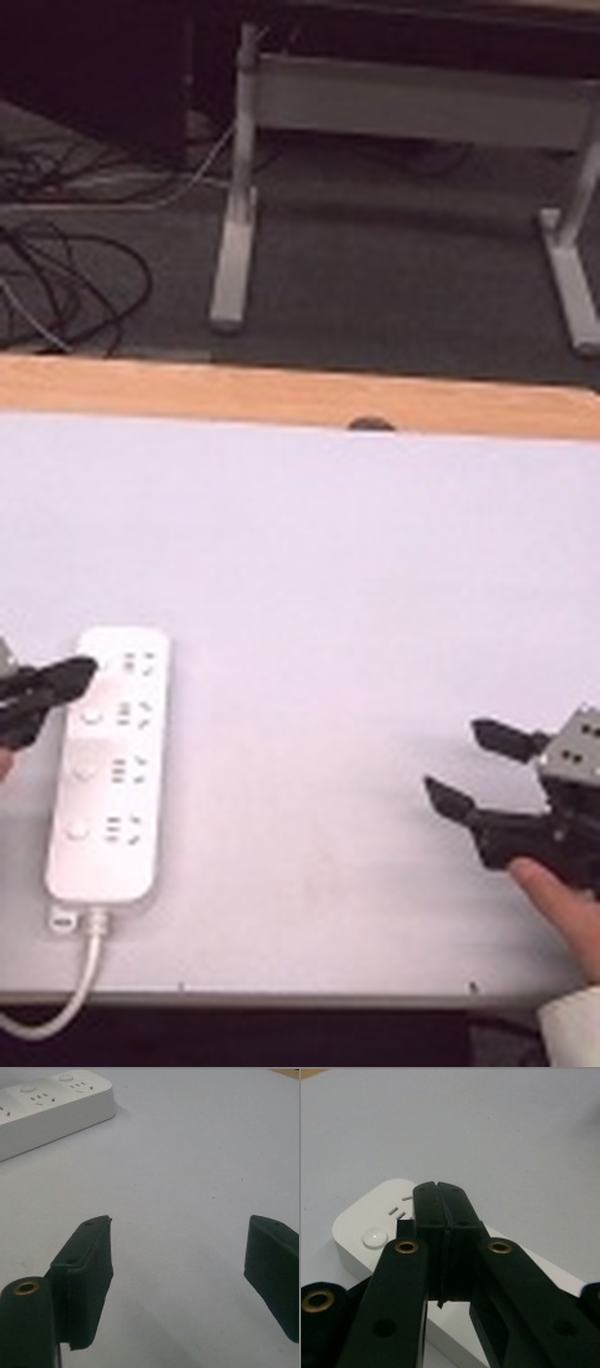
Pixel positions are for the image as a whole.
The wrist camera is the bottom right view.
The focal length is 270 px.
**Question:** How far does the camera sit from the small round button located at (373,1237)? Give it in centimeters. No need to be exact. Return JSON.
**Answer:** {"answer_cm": 16}

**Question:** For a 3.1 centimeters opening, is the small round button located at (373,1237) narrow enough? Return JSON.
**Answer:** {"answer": true}

